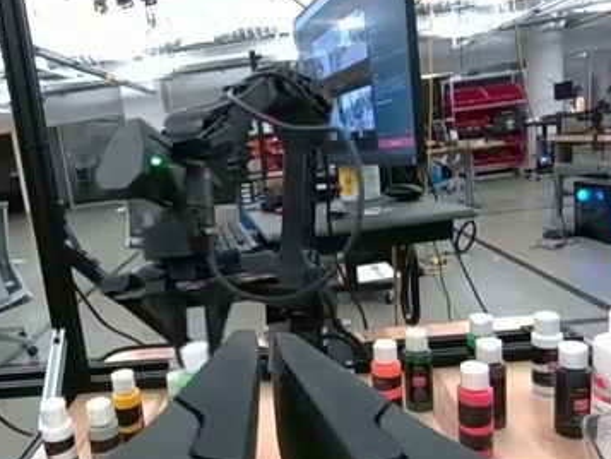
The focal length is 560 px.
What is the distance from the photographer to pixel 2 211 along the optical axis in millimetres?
3265

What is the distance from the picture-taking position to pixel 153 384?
0.825m

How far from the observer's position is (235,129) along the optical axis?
0.626 m

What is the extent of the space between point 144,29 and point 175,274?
5054 millimetres

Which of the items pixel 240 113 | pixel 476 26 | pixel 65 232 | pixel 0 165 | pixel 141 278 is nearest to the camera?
pixel 141 278

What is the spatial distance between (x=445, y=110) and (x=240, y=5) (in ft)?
7.100

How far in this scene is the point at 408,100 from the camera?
3.636 ft

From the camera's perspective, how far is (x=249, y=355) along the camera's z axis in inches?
3.59

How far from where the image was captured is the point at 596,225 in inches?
200.24

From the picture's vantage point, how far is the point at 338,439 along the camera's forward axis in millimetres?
67

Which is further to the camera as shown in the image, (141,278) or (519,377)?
(519,377)

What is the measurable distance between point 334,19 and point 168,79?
4131mm

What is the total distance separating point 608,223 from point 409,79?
448.0cm

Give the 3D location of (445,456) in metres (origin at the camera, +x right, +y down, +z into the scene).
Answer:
(0.015, 0.025, 0.063)

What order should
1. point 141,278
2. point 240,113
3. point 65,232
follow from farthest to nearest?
point 65,232
point 240,113
point 141,278

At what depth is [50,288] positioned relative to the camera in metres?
0.797

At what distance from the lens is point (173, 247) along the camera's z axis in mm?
550

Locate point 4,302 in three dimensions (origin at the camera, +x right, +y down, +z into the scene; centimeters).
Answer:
(-182.9, 43.9, 314.9)

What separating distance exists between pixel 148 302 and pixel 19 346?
9.878 feet

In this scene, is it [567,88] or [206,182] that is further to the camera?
[567,88]

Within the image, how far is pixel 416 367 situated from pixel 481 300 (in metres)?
3.155

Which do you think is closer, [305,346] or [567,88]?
[305,346]

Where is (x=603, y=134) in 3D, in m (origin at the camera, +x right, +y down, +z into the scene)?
(2.514, -0.803, 5.301)
